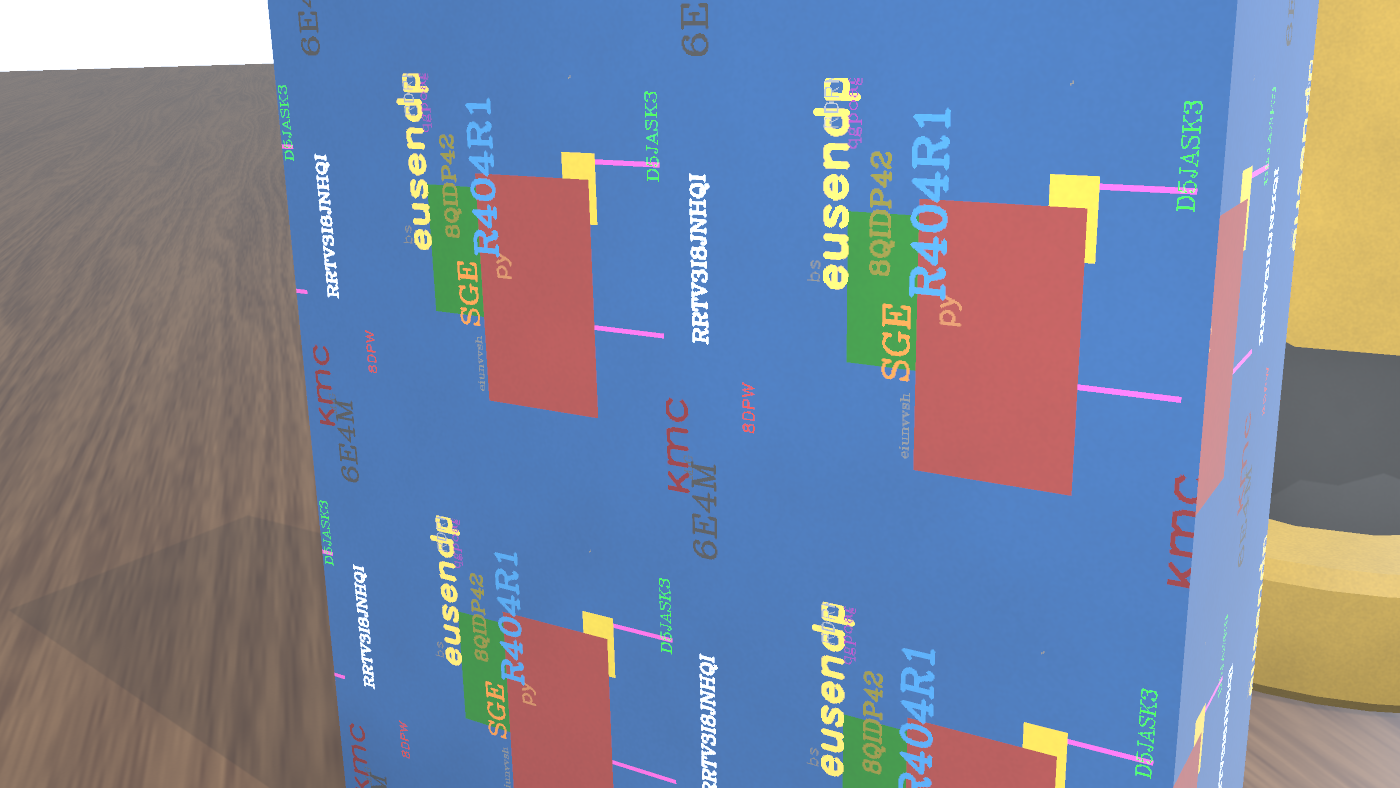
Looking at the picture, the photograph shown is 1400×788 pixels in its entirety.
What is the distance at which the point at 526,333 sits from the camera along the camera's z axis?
0.227 m

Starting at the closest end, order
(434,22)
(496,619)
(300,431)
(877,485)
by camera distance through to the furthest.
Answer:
1. (877,485)
2. (434,22)
3. (496,619)
4. (300,431)

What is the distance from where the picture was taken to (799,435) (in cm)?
20.5

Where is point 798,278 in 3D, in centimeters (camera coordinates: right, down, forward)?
(1.4, -1.6, 19.8)

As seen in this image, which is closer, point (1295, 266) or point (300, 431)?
point (1295, 266)

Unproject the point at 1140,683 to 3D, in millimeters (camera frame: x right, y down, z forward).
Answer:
(59, 39, 186)

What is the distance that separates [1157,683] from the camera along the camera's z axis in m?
0.185

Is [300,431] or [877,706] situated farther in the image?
[300,431]

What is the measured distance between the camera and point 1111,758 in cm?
19.1

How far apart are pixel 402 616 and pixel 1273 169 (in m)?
0.168

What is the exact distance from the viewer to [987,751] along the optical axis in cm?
20.1

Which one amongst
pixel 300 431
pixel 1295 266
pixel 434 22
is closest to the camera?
pixel 434 22

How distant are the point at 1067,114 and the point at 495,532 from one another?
12.2 cm

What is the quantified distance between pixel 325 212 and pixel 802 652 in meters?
0.113

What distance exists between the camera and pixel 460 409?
0.239 m

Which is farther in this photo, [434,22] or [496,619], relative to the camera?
[496,619]

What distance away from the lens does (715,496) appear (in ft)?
0.706

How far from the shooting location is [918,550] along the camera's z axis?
0.199 m

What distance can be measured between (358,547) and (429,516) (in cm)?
2.1

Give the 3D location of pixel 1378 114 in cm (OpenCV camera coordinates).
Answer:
(14.8, -6.1, 30.3)

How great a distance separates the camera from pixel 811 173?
0.634 feet

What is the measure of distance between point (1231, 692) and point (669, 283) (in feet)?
0.361

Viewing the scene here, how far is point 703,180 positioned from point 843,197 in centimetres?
2.3
